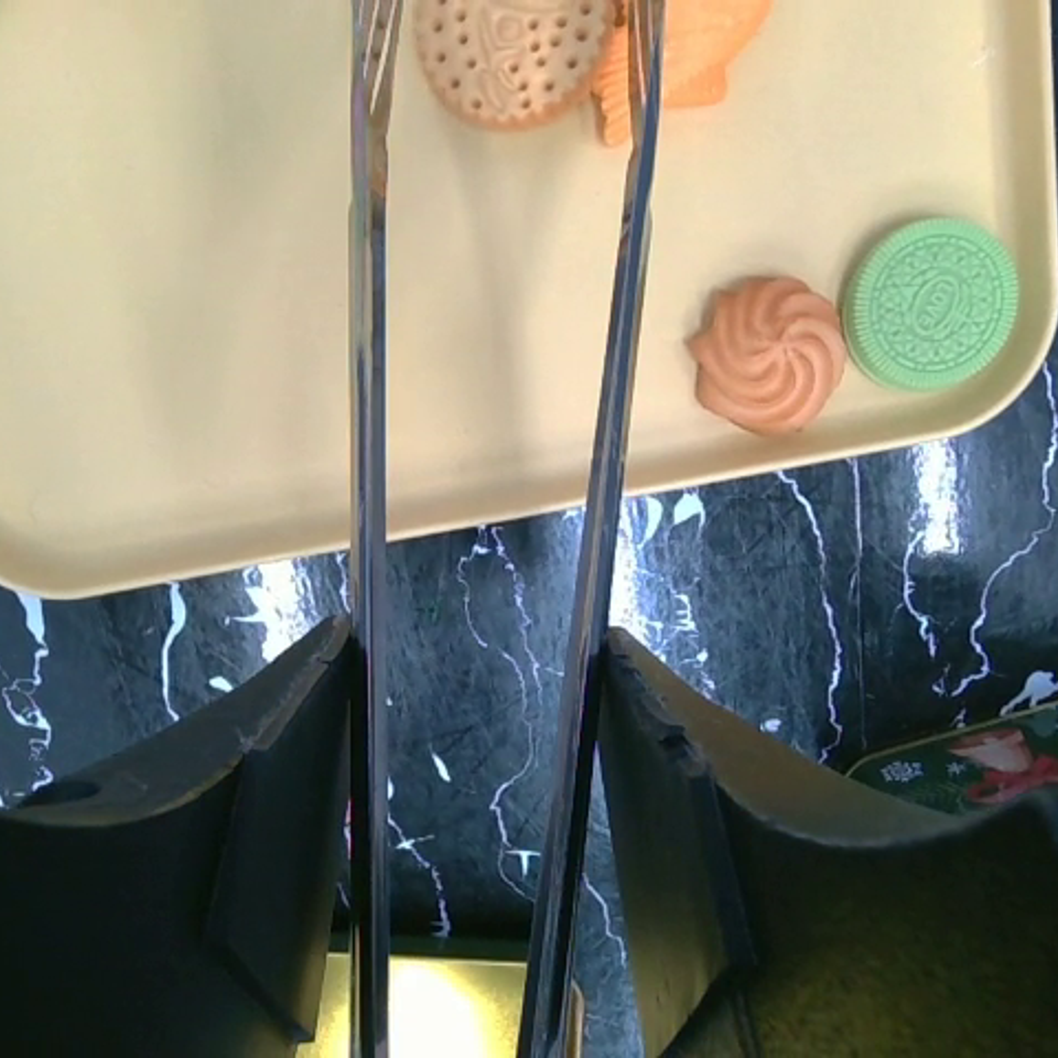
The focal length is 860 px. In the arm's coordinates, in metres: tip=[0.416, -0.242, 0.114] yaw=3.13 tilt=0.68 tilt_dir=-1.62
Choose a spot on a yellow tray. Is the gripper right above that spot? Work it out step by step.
Yellow tray: pixel (87, 199)
Going straight down, the gripper lands at: (472, 539)
Gap right in the picture ≈ -0.103 m
Gap up in the picture ≈ 0.092 m
Picture right, in the arm's axes = (cos(yaw), sin(yaw)) = (cos(3.13), sin(3.13)) = (-1.000, 0.012)
Picture up, in the arm's axes = (-sin(yaw), cos(yaw)) = (-0.012, -1.000)
Move = gap right · picture right + gap up · picture up = -0.103 · (-1.000, 0.012) + 0.092 · (-0.012, -1.000) = (0.102, -0.093) m
New position = tip + move = (0.416, -0.242) + (0.102, -0.093) = (0.518, -0.335) m
Distance to move = √(0.102² + (-0.093)²) = 0.138 m
Lined up (within 0.02 m)? 0.138 ≥ 0.02, so no
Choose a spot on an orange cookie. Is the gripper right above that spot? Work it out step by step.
Orange cookie: pixel (510, 65)
Going straight down, the gripper lands at: (472, 539)
Gap right in the picture ≈ 0.008 m
Gap up in the picture ≈ 0.121 m
Picture right, in the arm's axes = (cos(yaw), sin(yaw)) = (cos(3.13), sin(3.13)) = (-1.000, 0.012)
Picture up, in the arm's axes = (-sin(yaw), cos(yaw)) = (-0.012, -1.000)
Move = gap right · picture right + gap up · picture up = 0.008 · (-1.000, 0.012) + 0.121 · (-0.012, -1.000) = (-0.009, -0.121) m
New position = tip + move = (0.416, -0.242) + (-0.009, -0.121) = (0.407, -0.363) m
Distance to move = √((-0.009)² + (-0.121)²) = 0.121 m
Lined up (within 0.02 m)? 0.121 ≥ 0.02, so no
